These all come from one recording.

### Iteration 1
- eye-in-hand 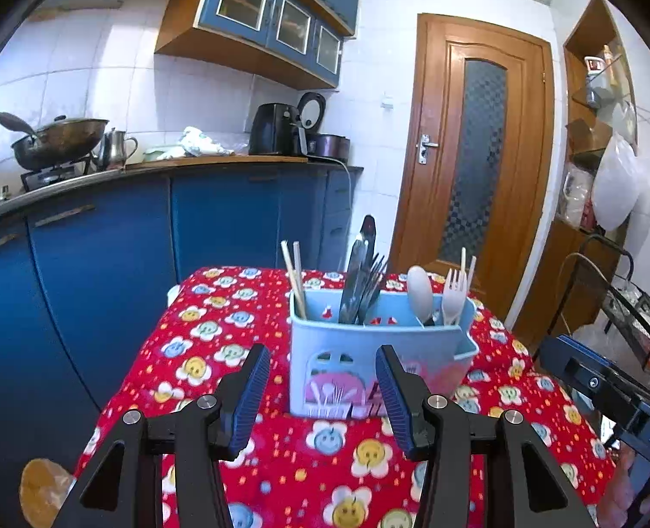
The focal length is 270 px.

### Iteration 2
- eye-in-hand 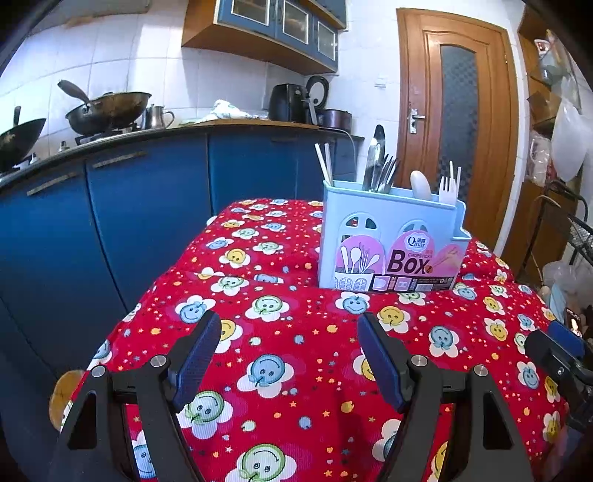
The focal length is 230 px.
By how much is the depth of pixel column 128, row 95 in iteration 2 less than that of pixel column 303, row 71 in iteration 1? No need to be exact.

729 millimeters

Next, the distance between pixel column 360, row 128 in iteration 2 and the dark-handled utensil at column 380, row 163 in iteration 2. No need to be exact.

1510 millimeters

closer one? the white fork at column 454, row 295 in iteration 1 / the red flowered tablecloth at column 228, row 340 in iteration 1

the white fork

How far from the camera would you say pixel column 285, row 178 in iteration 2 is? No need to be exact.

979 millimeters

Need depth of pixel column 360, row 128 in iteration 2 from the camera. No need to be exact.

1441 millimeters

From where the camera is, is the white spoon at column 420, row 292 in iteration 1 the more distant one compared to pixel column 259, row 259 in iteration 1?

no

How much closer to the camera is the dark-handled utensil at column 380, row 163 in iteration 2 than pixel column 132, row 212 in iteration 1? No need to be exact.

257 millimeters

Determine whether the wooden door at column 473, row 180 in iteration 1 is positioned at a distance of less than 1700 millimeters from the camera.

yes

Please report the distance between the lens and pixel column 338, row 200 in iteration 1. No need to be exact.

1456 millimeters

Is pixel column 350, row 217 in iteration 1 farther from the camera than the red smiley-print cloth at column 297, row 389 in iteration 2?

yes

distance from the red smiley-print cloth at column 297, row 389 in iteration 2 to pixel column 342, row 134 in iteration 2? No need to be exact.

1420 millimeters

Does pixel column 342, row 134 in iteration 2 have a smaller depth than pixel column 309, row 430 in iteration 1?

no

